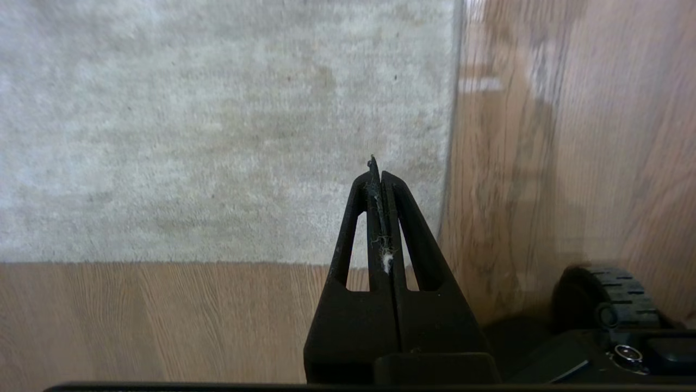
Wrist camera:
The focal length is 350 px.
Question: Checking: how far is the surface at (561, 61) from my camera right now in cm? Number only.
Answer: 45.0

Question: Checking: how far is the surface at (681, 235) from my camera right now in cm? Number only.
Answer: 52.5

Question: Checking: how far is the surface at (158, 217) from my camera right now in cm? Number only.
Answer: 53.5

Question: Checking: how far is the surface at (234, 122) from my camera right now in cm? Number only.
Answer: 48.3

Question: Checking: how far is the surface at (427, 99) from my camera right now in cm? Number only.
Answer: 46.3

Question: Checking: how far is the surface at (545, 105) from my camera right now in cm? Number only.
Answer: 47.0

